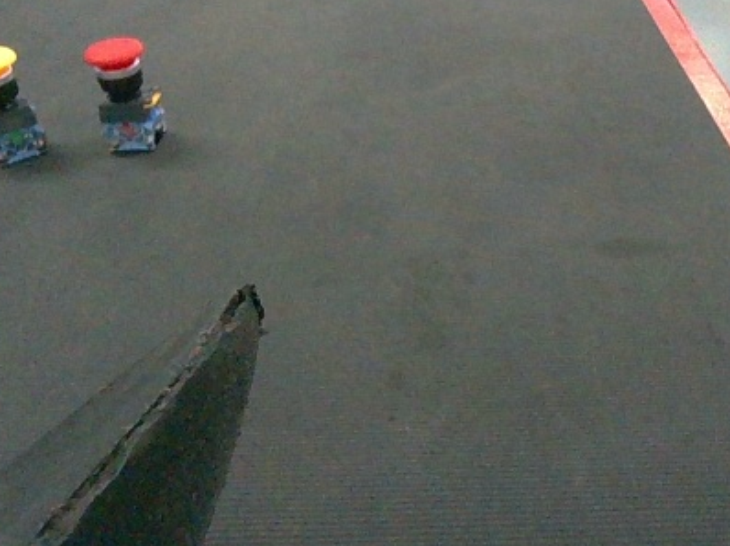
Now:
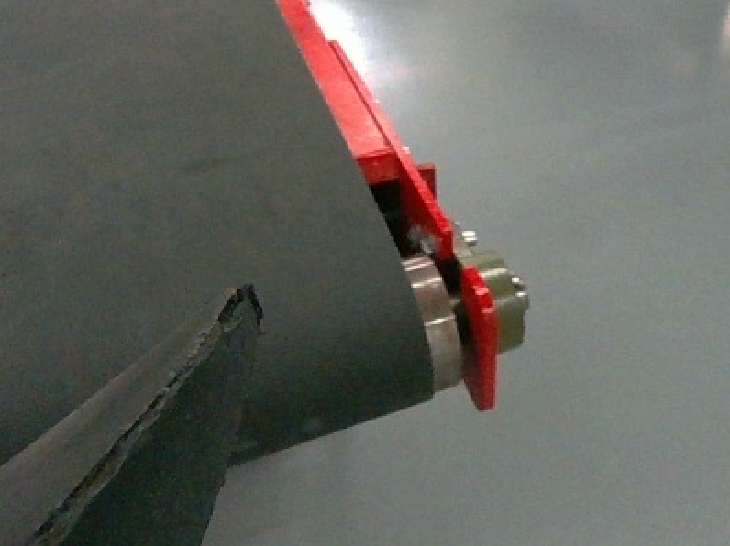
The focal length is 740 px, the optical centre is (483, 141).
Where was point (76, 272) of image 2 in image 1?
[497, 366]
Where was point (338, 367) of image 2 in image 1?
out of view
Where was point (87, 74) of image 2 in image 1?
[474, 96]
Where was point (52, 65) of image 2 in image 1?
[439, 78]
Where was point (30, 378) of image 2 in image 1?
[460, 512]
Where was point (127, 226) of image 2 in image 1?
[545, 314]
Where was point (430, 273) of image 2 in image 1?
out of view
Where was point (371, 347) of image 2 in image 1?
out of view
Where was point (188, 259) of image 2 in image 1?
[623, 383]
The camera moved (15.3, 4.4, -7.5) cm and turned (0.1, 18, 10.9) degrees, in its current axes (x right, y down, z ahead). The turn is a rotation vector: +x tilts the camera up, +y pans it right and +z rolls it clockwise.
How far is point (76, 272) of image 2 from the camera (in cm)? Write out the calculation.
Same point in image 1: (497, 366)
Lens distortion: small
Corrected for the turn = (497, 366) rotated by (-0.1, -18, -10.9) degrees = (305, 391)
Disparity in x = 305 - 76 = 229 px
Pixels from centre = 305 - 483 = -178 px
Depth = (focal length * move right - pixels from centre * move ahead) / disparity = (740 * 15.3 - (-178) * (-7.5)) / 229 = (11322 - 1335) / 229 = 9987 / 229 = 43.6 cm
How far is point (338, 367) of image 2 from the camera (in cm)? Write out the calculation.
Same point in image 1: out of view, so can't triangulate
Depth by eye: about 39.8 cm
